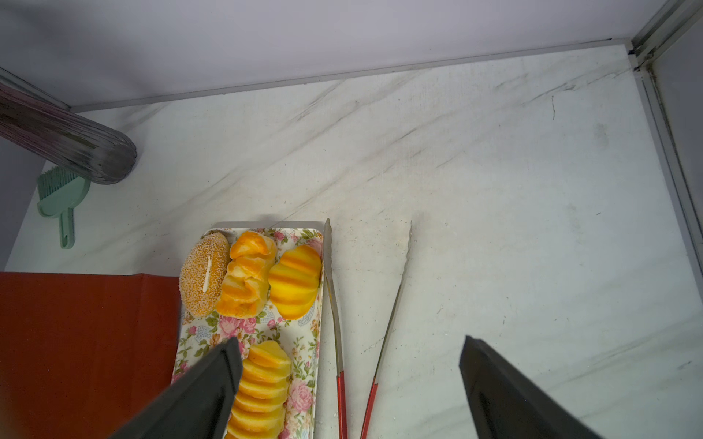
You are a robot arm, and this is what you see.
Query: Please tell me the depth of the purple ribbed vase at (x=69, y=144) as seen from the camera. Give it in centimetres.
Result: ~42.5 cm
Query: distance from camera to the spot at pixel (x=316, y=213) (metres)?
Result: ~0.392 m
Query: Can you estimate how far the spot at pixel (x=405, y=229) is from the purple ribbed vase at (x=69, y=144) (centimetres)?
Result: ~58.5 cm
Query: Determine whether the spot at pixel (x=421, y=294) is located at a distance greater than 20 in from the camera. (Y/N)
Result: N
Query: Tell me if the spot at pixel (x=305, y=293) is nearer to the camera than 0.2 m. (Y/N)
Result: N
